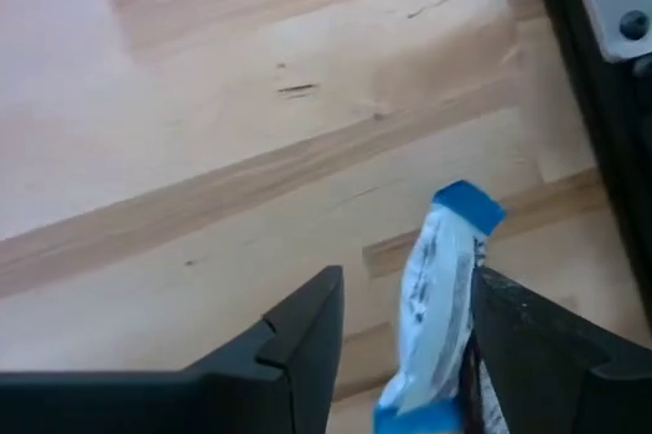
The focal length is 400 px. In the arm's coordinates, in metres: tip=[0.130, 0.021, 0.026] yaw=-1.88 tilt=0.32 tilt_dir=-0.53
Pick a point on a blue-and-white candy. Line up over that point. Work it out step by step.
Blue-and-white candy: pixel (438, 309)
Going straight down, the gripper lands at: (404, 272)
Error right in the image: about 0.010 m
Error up in the image: about -0.011 m
Image right, in the arm's axes = (cos(yaw), sin(yaw)) = (cos(-1.88), sin(-1.88)) = (-0.304, -0.953)
Image up, in the arm's axes = (-sin(yaw), cos(yaw)) = (0.953, -0.304)
Move = error right * image right + error up * image up = 0.010 * (-0.304, -0.953) + (-0.011) * (0.953, -0.304) = (-0.014, -0.006) m
New position = tip + move = (0.130, 0.021) + (-0.014, -0.006) = (0.116, 0.015) m
Distance to move = sqrt((-0.014)^2 + (-0.006)^2) = 0.015 m
Lined up already (within 0.02 m)? 0.015 < 0.02, so yes
